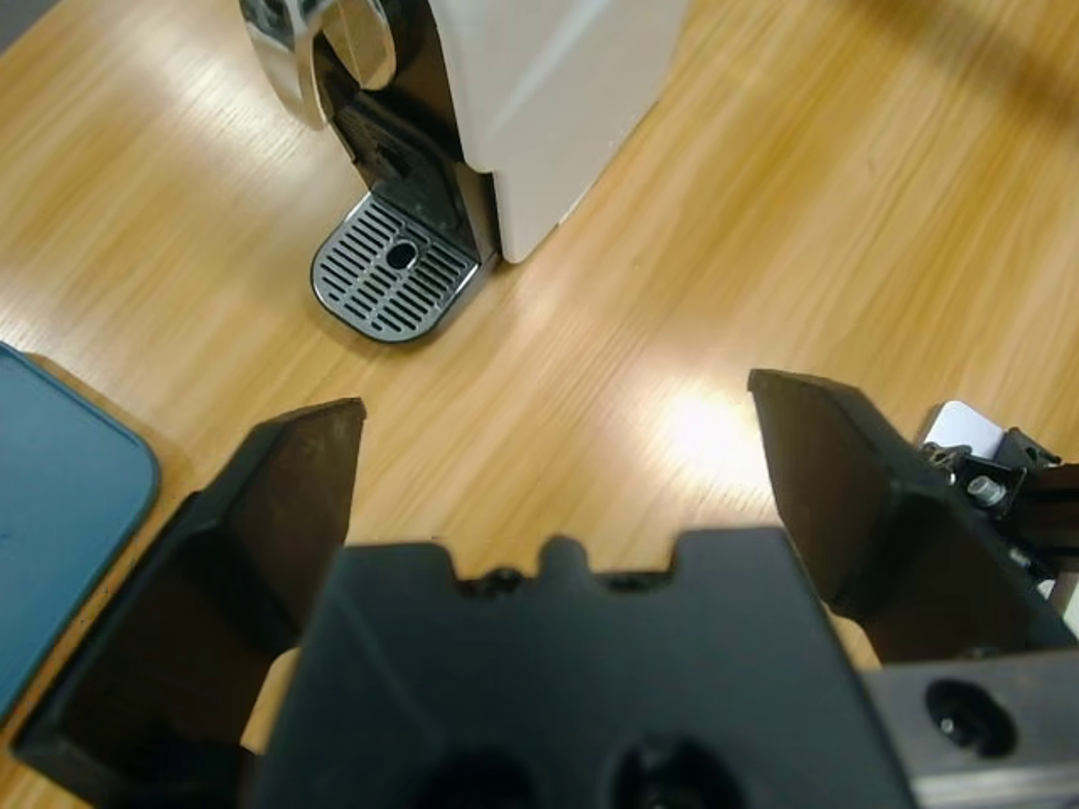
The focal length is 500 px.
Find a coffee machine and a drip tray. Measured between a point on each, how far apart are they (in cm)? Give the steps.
Coffee machine: at (477, 113), depth ≈ 19.0 cm
Drip tray: at (388, 273), depth ≈ 29.8 cm
Difference across the image ≈ 7.4 cm
Depth difference = 29.8 - 19.0 = 10.8 cm
Total distance = sqrt(difference across the image^2 + depth difference^2) = sqrt(7.4^2 + 10.8^2) = 13.1 cm
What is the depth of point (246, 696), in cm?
7.9
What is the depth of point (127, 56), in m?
0.345
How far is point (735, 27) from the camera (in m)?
0.369
